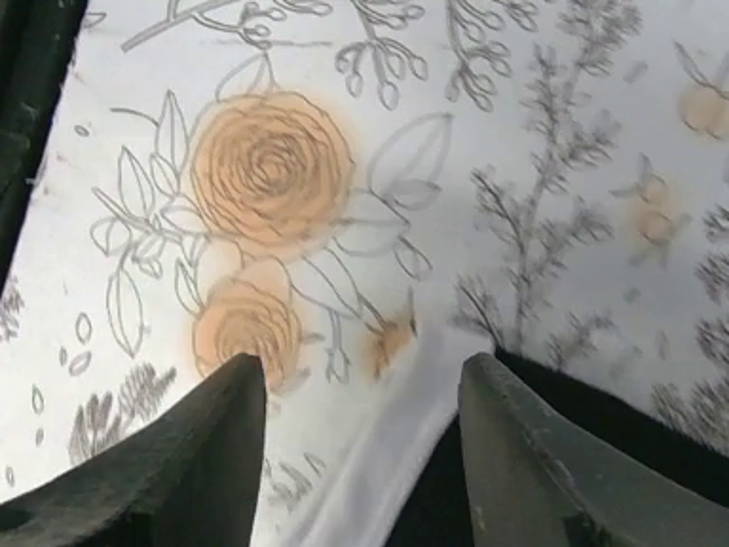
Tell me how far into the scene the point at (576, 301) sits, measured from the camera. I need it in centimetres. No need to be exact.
20

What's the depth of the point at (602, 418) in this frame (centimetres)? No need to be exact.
20

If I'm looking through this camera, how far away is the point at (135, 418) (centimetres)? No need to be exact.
20

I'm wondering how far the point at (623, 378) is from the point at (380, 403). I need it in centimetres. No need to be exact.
6

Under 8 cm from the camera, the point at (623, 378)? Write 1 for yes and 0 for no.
0

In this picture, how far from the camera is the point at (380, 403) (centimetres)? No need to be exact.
20

